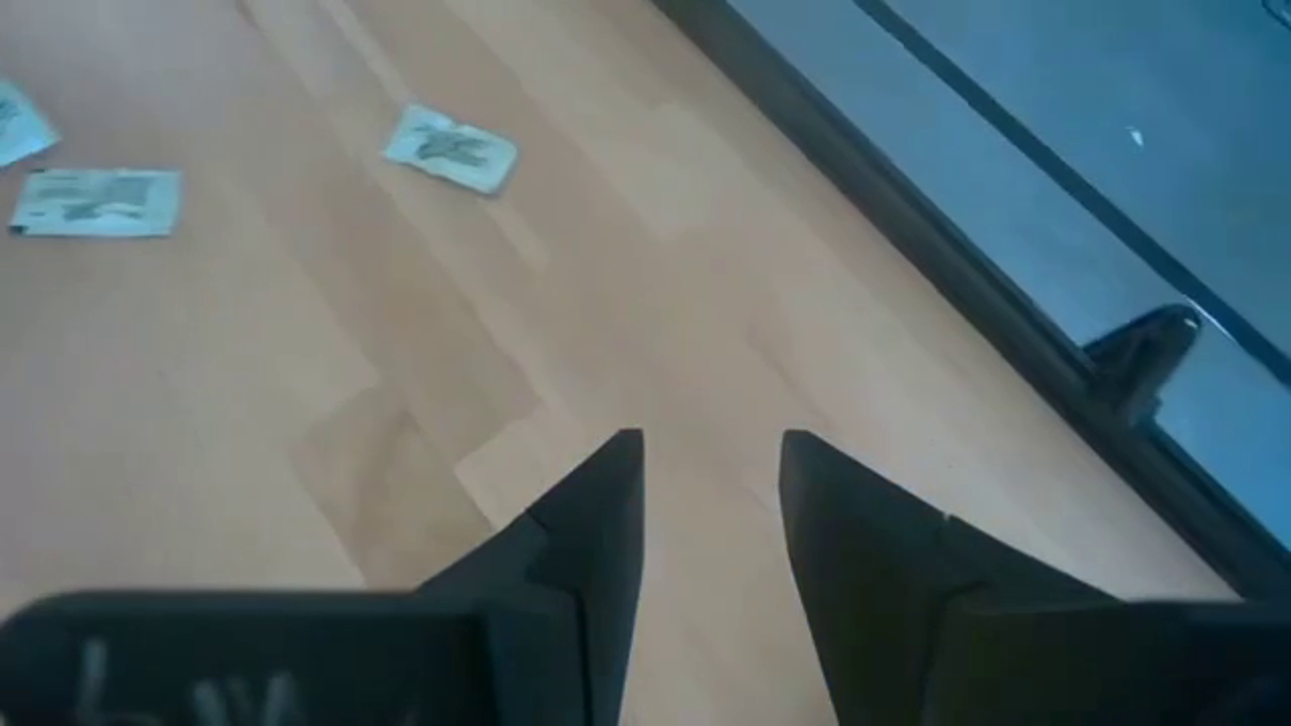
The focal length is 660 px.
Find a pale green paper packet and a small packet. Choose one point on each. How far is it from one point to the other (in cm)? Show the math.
Pale green paper packet: pixel (37, 138), depth ≈ 29.2 cm
Small packet: pixel (464, 154), depth ≈ 32.1 cm
Difference across the image ≈ 18.5 cm
Depth difference = 32.1 - 29.2 = 2.9 cm
Total distance = √(difference across the image² + depth difference²) = √(18.5² + 2.9²) = 18.7 cm
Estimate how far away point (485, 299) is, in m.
0.29
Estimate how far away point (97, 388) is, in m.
0.26
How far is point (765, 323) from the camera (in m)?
0.31
